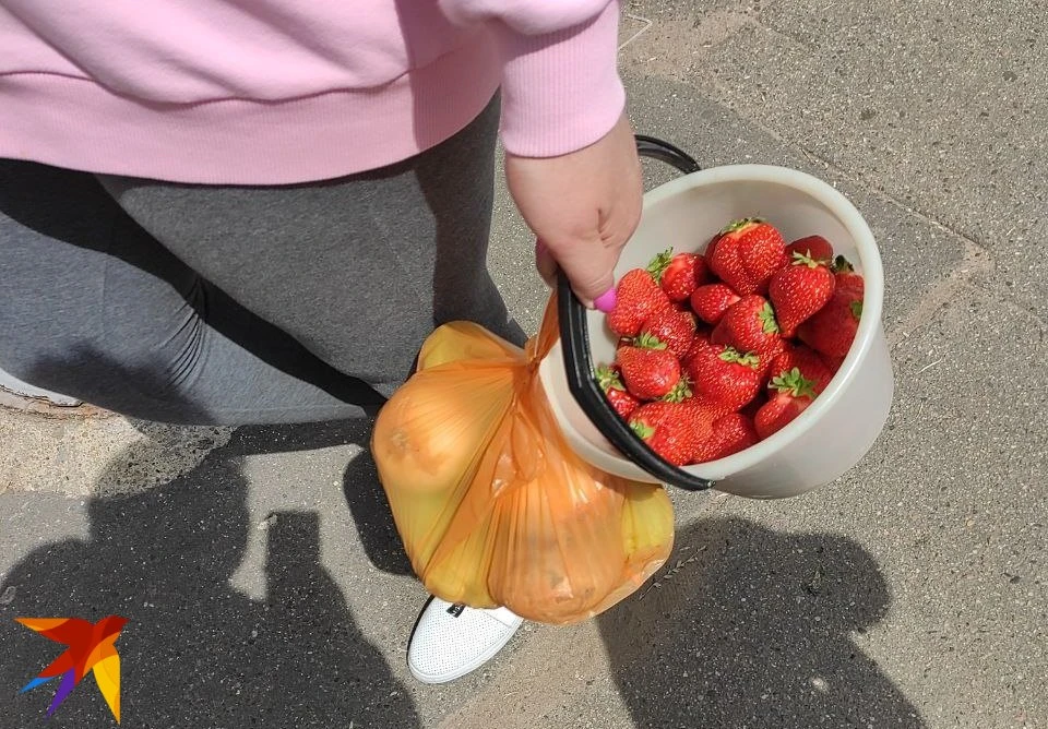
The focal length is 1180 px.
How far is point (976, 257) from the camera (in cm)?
100.6
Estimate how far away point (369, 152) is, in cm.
59.9
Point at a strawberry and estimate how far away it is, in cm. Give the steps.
Position in the image: (799, 291)
Edges: (779, 327), (817, 261)
Size in the image = sqrt((817 - 779)**2 + (327 - 261)**2) = 76 px
Physical size ~ 4.8 cm
Depth = focal length * physical size / size in the image = 1180 * 4.8 / 76 = 74.5 cm
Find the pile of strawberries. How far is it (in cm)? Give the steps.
Position in the image: (729, 341)
Edges: (620, 415), (845, 260)
Size in the image = sqrt((845 - 620)**2 + (415 - 260)**2) = 273 px
Physical size ~ 17.5 cm
Depth = focal length * physical size / size in the image = 1180 * 17.5 / 273 = 75.6 cm
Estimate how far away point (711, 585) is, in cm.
92.6
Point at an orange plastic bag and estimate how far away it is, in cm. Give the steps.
Position in the image: (509, 487)
Edges: (413, 375), (611, 605)
Size in the image = sqrt((611 - 413)**2 + (605 - 375)**2) = 303 px
Physical size ~ 19.6 cm
Depth = focal length * physical size / size in the image = 1180 * 19.6 / 303 = 76.3 cm
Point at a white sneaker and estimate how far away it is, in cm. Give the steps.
Position in the image: (456, 640)
Edges: (407, 659), (520, 617)
Size in the image = sqrt((520 - 407)**2 + (659 - 617)**2) = 121 px
Physical size ~ 9.5 cm
Depth = focal length * physical size / size in the image = 1180 * 9.5 / 121 = 92.6 cm
